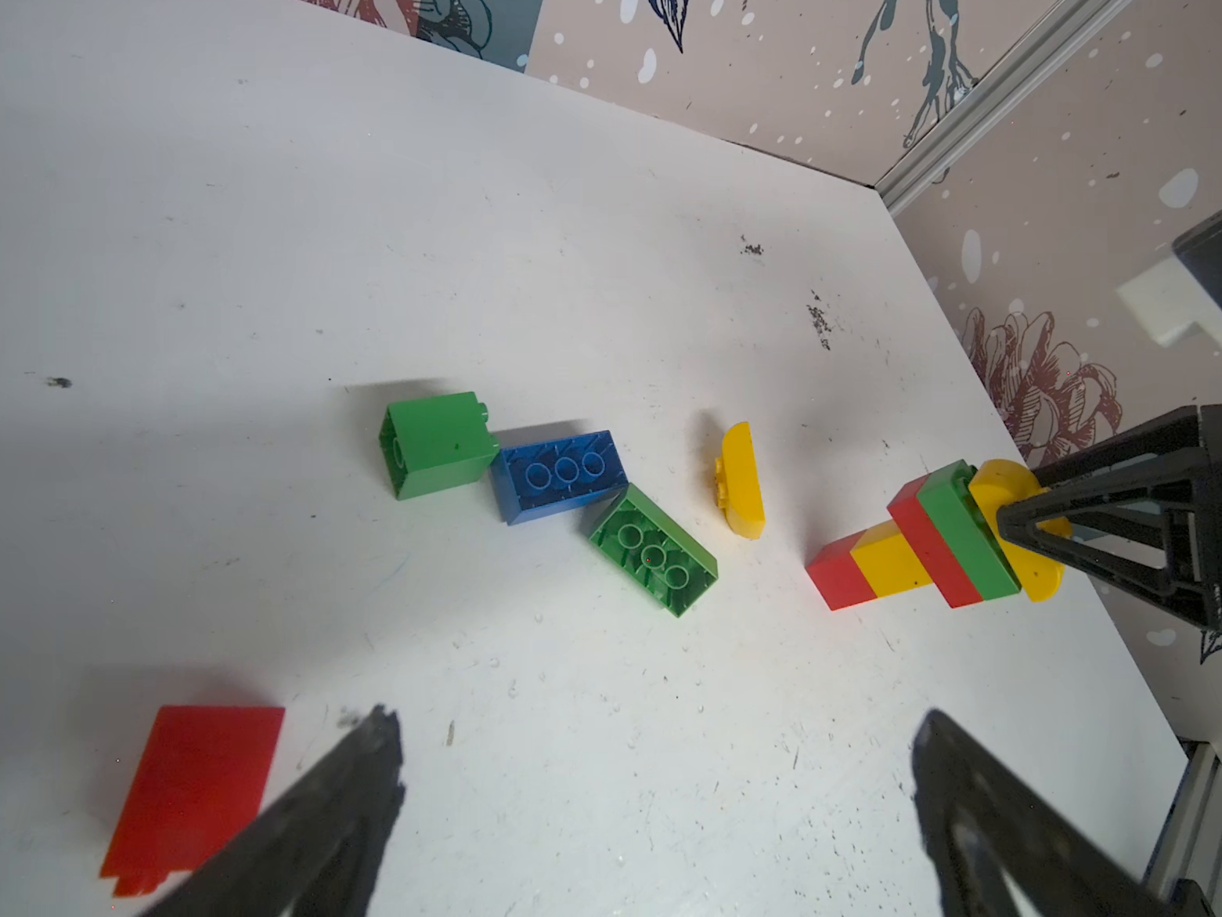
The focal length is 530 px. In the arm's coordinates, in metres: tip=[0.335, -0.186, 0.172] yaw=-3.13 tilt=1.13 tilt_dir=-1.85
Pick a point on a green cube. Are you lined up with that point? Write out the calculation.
Green cube: at (432, 447)
Where the gripper would land if it went straight down: (447, 772)
Error right in the picture ~ -0.038 m
Error up in the picture ~ 0.110 m
Picture right, in the arm's axes = (cos(yaw), sin(yaw)) = (cos(-3.13), sin(-3.13)) = (-1.000, -0.012)
Picture up, in the arm's axes = (-sin(yaw), cos(yaw)) = (0.012, -1.000)
Move = error right * picture right + error up * picture up = -0.038 * (-1.000, -0.012) + 0.110 * (0.012, -1.000) = (0.039, -0.110) m
Target = tip + move = (0.335, -0.186) + (0.039, -0.110) = (0.374, -0.296) m
Length of the move = sqrt(0.039**2 + (-0.110)**2) = 0.117 m
Lined up (within 0.02 m)? 0.117 >= 0.02, so no
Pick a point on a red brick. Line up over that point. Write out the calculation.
Red brick: at (192, 782)
Where the gripper would land if it went straight down: (447, 772)
Error right in the picture ~ -0.077 m
Error up in the picture ~ -0.006 m
Picture right, in the arm's axes = (cos(yaw), sin(yaw)) = (cos(-3.13), sin(-3.13)) = (-1.000, -0.012)
Picture up, in the arm's axes = (-sin(yaw), cos(yaw)) = (0.012, -1.000)
Move = error right * picture right + error up * picture up = -0.077 * (-1.000, -0.012) + (-0.006) * (0.012, -1.000) = (0.077, 0.007) m
Target = tip + move = (0.335, -0.186) + (0.077, 0.007) = (0.412, -0.179) m
Length of the move = sqrt(0.077**2 + 0.007**2) = 0.077 m
Lined up already (within 0.02 m)? 0.077 >= 0.02, so no
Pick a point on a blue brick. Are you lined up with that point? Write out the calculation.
Blue brick: at (561, 474)
Where the gripper would land if it went straight down: (447, 772)
Error right in the picture ~ 0.028 m
Error up in the picture ~ 0.127 m
Picture right, in the arm's axes = (cos(yaw), sin(yaw)) = (cos(-3.13), sin(-3.13)) = (-1.000, -0.012)
Picture up, in the arm's axes = (-sin(yaw), cos(yaw)) = (0.012, -1.000)
Move = error right * picture right + error up * picture up = 0.028 * (-1.000, -0.012) + 0.127 * (0.012, -1.000) = (-0.026, -0.127) m
Target = tip + move = (0.335, -0.186) + (-0.026, -0.127) = (0.309, -0.313) m
Length of the move = sqrt((-0.026)**2 + (-0.127)**2) = 0.130 m
Lined up (within 0.02 m)? 0.130 >= 0.02, so no
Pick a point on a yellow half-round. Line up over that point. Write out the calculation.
Yellow half-round: at (744, 481)
Where the gripper would land if it went straight down: (447, 772)
Error right in the picture ~ 0.137 m
Error up in the picture ~ 0.142 m
Picture right, in the arm's axes = (cos(yaw), sin(yaw)) = (cos(-3.13), sin(-3.13)) = (-1.000, -0.012)
Picture up, in the arm's axes = (-sin(yaw), cos(yaw)) = (0.012, -1.000)
Move = error right * picture right + error up * picture up = 0.137 * (-1.000, -0.012) + 0.142 * (0.012, -1.000) = (-0.135, -0.144) m
Target = tip + move = (0.335, -0.186) + (-0.135, -0.144) = (0.200, -0.330) m
Length of the move = sqrt((-0.135)**2 + (-0.144)**2) = 0.197 m
Lined up already (within 0.02 m)? 0.197 >= 0.02, so no
